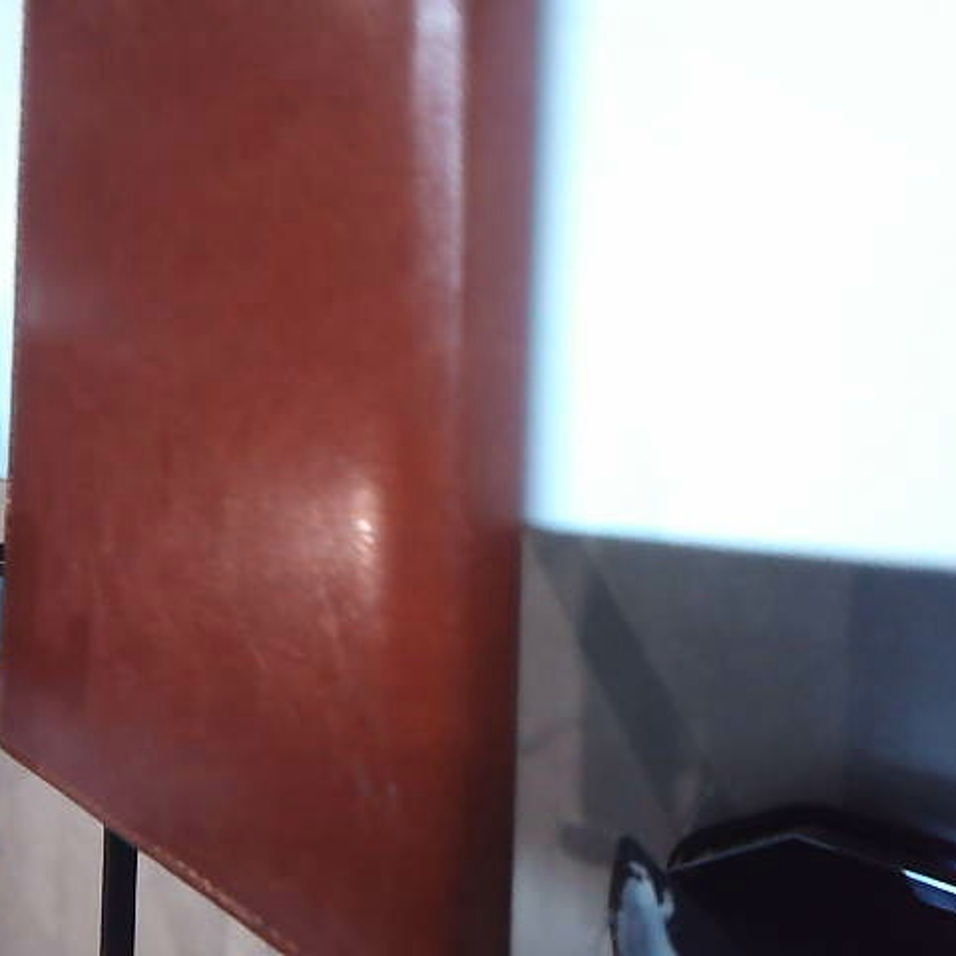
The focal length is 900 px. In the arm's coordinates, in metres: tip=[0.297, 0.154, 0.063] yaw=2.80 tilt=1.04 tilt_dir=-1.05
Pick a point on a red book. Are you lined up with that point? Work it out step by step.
Red book: at (247, 459)
Where the gripper would land if lowered straight down: (461, 788)
Offset right in the image ~ -0.040 m
Offset up in the image ~ 0.041 m
Image right, in the arm's axes = (cos(yaw), sin(yaw)) = (cos(2.80), sin(2.80)) = (-0.942, 0.335)
Image up, in the arm's axes = (-sin(yaw), cos(yaw)) = (-0.335, -0.942)
Move = offset right * image right + offset up * image up = -0.040 * (-0.942, 0.335) + 0.041 * (-0.335, -0.942) = (0.024, -0.052) m
Target = tip + move = (0.297, 0.154) + (0.024, -0.052) = (0.321, 0.102) m
Length of the move = sqrt(0.024**2 + (-0.052)**2) = 0.057 m
Lined up (within 0.02 m)? 0.057 >= 0.02, so no
